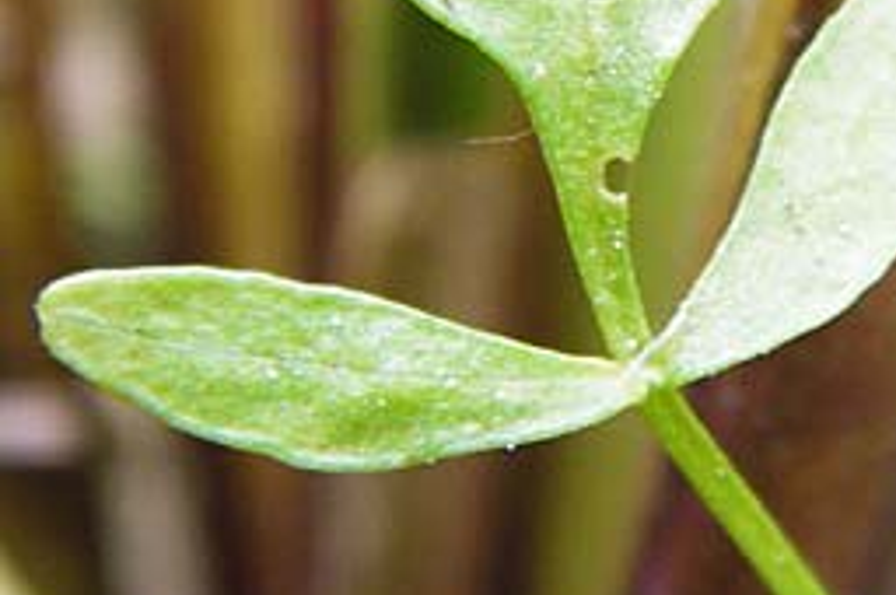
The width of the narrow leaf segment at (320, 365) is 5 millimetres.
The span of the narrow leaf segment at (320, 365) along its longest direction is 16 millimetres.
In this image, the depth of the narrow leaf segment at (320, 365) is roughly 89 millimetres.
